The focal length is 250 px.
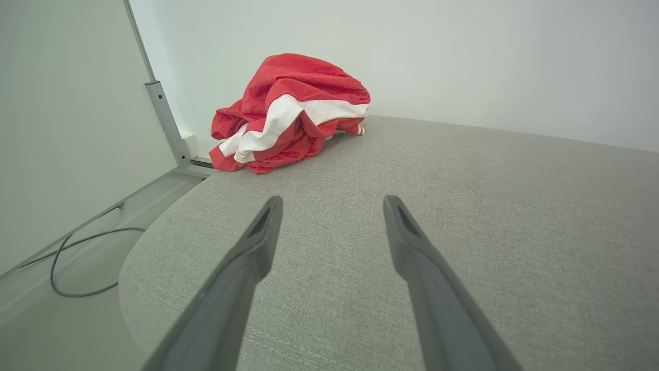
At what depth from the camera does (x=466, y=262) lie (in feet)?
0.738

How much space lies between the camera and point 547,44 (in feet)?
1.650

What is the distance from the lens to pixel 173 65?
2.771 feet

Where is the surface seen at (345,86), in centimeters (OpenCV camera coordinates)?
(2.7, -17.3, 39.0)

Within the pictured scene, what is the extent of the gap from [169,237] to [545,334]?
365 millimetres

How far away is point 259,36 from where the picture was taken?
2.291 ft

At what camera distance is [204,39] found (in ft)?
2.485

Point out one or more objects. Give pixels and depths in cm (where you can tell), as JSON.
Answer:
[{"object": "dark cable", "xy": [52, 271]}, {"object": "floor", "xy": [61, 309], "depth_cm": 59.6}, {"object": "garment", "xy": [291, 110], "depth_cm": 30.1}]

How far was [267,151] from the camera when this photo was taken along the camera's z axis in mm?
343

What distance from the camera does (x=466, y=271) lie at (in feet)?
0.718

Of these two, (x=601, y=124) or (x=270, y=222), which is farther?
(x=601, y=124)

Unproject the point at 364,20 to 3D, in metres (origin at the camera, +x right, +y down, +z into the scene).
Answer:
(0.087, -0.433, 0.599)

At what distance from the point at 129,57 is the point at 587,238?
105.2cm

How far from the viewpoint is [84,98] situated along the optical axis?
2.044 ft

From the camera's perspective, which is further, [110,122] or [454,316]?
[110,122]

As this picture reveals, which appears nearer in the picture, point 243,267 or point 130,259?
point 243,267

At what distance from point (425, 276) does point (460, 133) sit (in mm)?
442

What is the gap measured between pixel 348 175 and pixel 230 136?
0.188m
